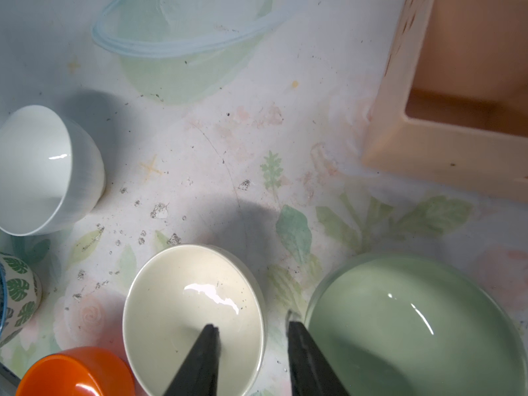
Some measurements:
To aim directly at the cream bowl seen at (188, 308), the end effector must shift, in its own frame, down.
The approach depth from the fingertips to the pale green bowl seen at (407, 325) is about 6.1 cm.
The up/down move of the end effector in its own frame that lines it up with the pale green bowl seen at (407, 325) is 7.7 cm down.
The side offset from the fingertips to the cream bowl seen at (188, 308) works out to 5.9 cm to the left.
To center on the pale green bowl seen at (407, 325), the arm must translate right.
